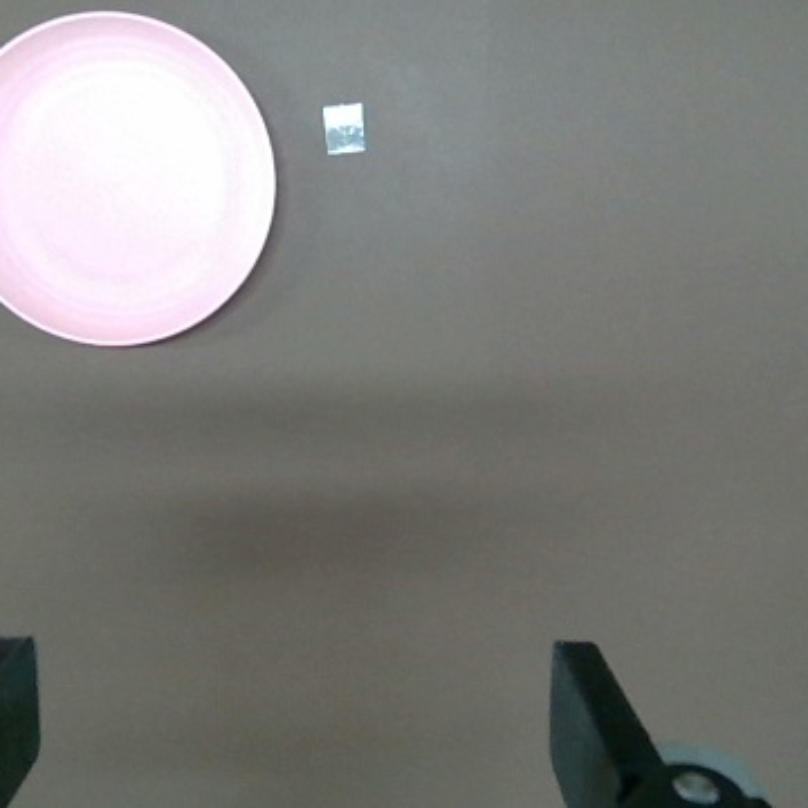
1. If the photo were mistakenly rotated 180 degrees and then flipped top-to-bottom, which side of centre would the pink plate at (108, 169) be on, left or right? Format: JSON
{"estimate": "right"}
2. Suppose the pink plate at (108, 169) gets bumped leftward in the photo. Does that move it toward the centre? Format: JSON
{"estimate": "no"}
